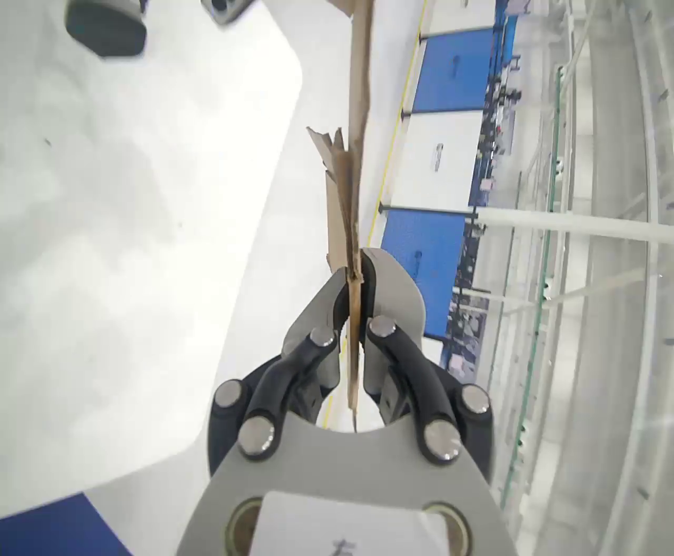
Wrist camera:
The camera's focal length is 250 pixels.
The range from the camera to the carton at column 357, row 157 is 9 cm.
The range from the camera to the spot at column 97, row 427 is 37 cm.
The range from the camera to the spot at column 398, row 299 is 10 cm.
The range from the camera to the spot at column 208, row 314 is 55 cm.
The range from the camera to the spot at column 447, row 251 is 294 cm.
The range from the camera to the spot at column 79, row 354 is 34 cm.
